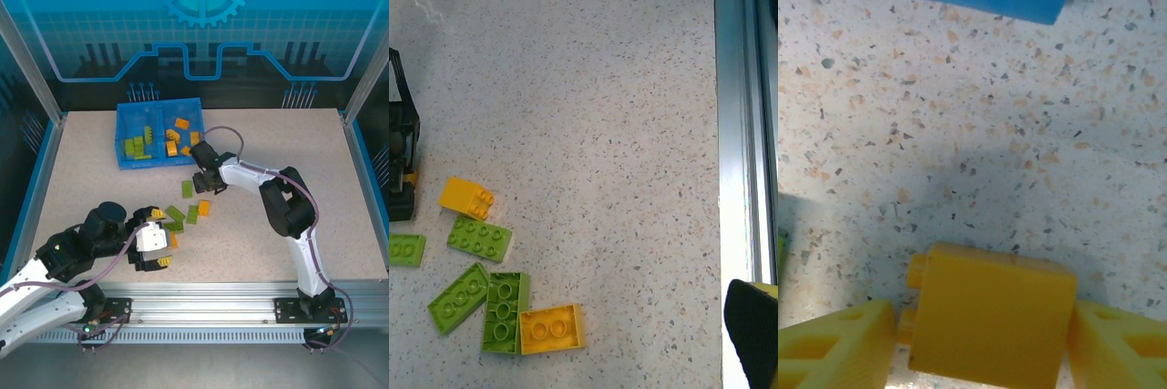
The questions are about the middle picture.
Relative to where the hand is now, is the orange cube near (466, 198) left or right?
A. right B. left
B
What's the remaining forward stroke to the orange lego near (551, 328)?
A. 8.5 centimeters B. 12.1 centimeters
B
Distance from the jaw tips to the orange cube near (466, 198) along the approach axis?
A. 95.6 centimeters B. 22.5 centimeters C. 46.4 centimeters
B
